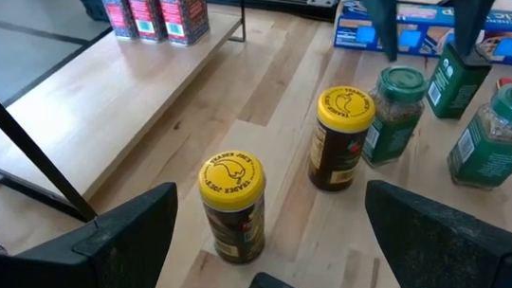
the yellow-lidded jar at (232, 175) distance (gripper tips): 11.0cm
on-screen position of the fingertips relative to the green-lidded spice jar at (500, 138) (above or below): Below
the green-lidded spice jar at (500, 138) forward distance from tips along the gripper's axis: 16.0cm
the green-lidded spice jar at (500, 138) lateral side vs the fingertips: Right
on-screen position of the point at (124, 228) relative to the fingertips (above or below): Below
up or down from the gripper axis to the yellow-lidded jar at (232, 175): Down
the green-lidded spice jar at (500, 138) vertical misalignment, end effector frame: Down 3.4cm
